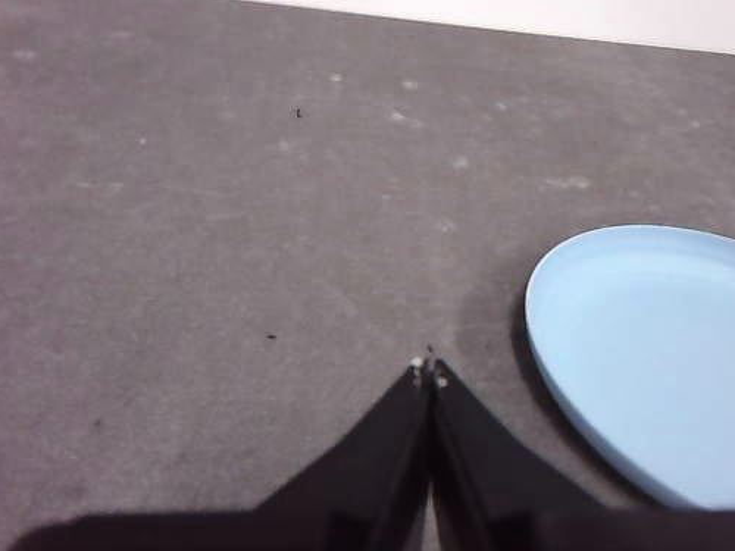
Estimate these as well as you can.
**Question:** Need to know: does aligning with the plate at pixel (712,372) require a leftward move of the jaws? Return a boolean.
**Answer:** false

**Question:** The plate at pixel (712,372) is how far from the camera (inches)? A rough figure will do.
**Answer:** The depth of the plate at pixel (712,372) is 13 inches.

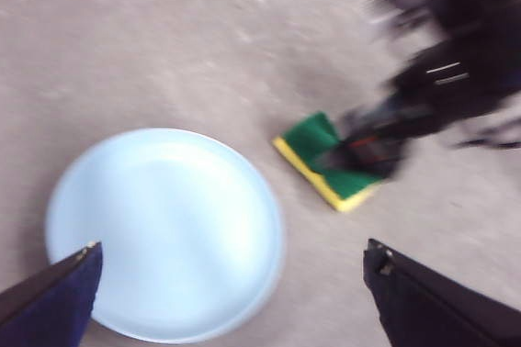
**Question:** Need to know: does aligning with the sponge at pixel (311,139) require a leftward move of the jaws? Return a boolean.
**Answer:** false

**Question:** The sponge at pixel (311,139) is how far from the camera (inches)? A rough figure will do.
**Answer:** The depth of the sponge at pixel (311,139) is 18 inches.

